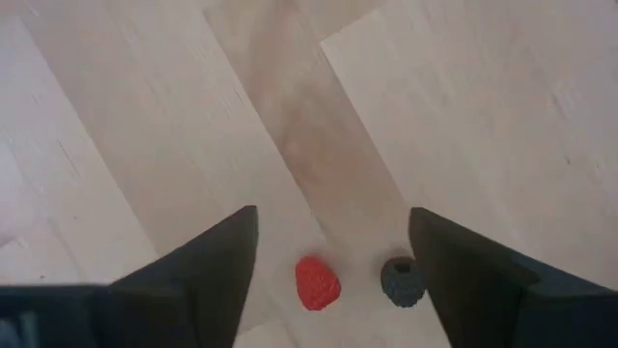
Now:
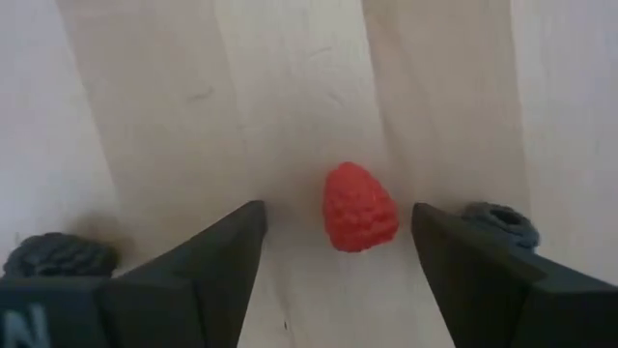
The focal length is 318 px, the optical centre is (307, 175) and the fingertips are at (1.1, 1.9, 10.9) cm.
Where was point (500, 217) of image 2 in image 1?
[398, 270]
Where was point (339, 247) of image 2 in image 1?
[309, 308]
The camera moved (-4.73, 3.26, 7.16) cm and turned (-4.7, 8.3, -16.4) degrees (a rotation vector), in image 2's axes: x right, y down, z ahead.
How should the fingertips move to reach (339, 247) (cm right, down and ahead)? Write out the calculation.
Match in image 1: (309, 308)
Lens distortion: small
Without the rotation = (309, 308) rotated by (4.7, -8.3, 16.4) degrees = (230, 269)
Shift in x = 230 - 339 = -109 px
Pixels from centre = 230 - 307 = -77 px
Depth = (focal length × move right - pixels from centre × move ahead) / shift = (318 × (-4.73) - (-77) × 7.16) / (-109) = (-1504.14 - (-551.32)) / (-109) = -952.82 / (-109) = 8.7 cm
Right of the camera = (x - centre x) × depth / focal length = (339 - 307) × 8.7 / 318 = 0.9 cm
Down from the camera = (y - centre y) × depth / focal length = (247 - 175) × 8.7 / 318 = 2.0 cm
From the fingertips = (right, down, depth) - fingertips = (0.9, 2.0, 8.7) - (1.1, 1.9, 10.9) = (-0.2, 0.1, -2.2) cm
Would closing now pinch that exact spot? yes
